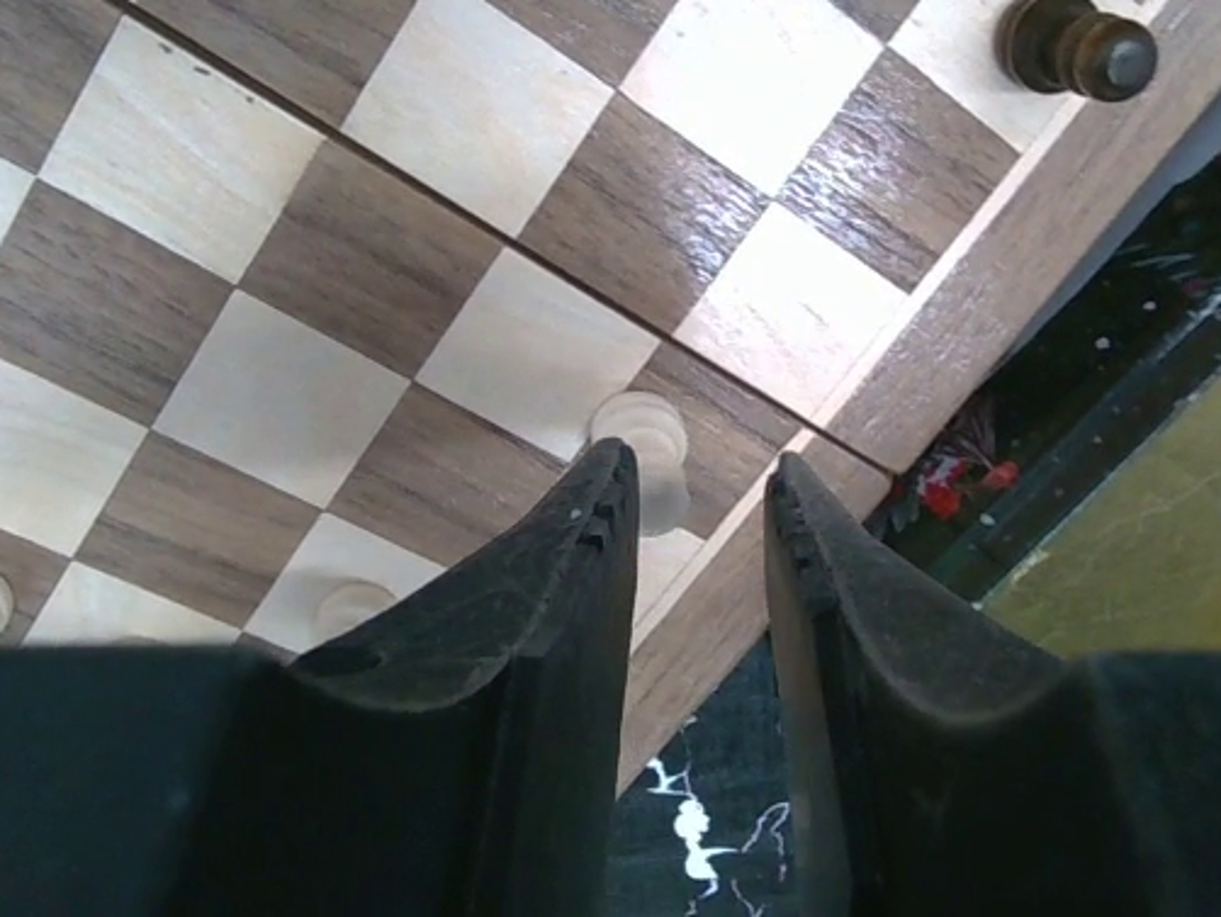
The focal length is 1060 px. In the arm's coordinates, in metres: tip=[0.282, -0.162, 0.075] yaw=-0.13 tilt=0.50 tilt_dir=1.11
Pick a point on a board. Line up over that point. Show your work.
Board: at (327, 110)
Going straight down, the gripper lands at: (664, 373)
Gap right in the image: about -0.049 m
Gap up in the image: about 0.047 m
Image right, in the arm's axes = (cos(yaw), sin(yaw)) = (cos(-0.13), sin(-0.13)) = (0.992, -0.130)
Image up, in the arm's axes = (-sin(yaw), cos(yaw)) = (0.130, 0.992)
Move = gap right * image right + gap up * image up = -0.049 * (0.992, -0.130) + 0.047 * (0.130, 0.992) = (-0.042, 0.053) m
New position = tip + move = (0.282, -0.162) + (-0.042, 0.053) = (0.240, -0.109) m
Distance to move = sqrt((-0.042)^2 + 0.053^2) = 0.068 m
Lined up already (within 0.02 m)? 0.068 >= 0.02, so no
